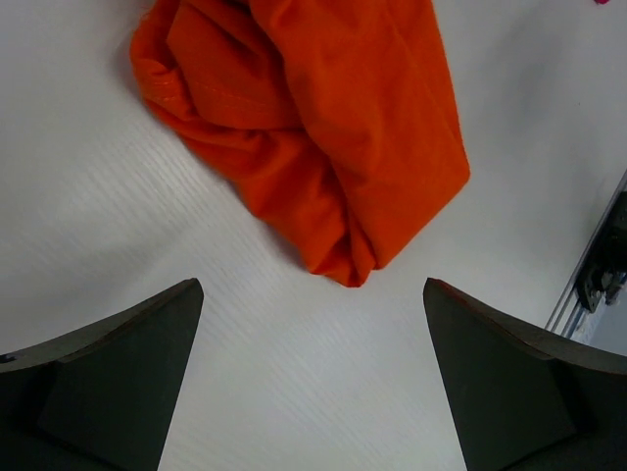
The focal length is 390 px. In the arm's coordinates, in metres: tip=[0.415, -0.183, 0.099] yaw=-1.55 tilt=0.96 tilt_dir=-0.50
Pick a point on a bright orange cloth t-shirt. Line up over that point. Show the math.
Bright orange cloth t-shirt: pixel (316, 102)
Going straight down, the gripper lands at: (226, 259)
Error right in the picture ≈ 0.019 m
Error up in the picture ≈ 0.077 m
Picture right, in the arm's axes = (cos(yaw), sin(yaw)) = (cos(-1.55), sin(-1.55)) = (0.021, -1.000)
Picture up, in the arm's axes = (-sin(yaw), cos(yaw)) = (1.000, 0.021)
Move = error right × picture right + error up × picture up = 0.019 × (0.021, -1.000) + 0.077 × (1.000, 0.021) = (0.077, -0.017) m
Target = tip + move = (0.415, -0.183) + (0.077, -0.017) = (0.492, -0.200) m
Length of the move = √(0.077² + (-0.017)²) = 0.079 m
Already lined up (within 0.02 m)? 0.079 ≥ 0.02, so no
